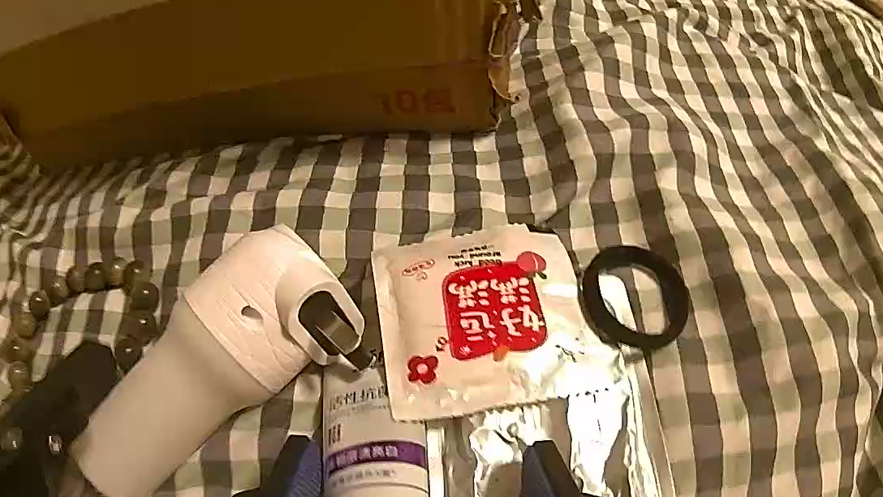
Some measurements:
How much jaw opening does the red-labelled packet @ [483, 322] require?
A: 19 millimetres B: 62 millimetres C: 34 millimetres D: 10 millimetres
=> B
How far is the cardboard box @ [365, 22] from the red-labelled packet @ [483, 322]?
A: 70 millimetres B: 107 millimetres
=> B
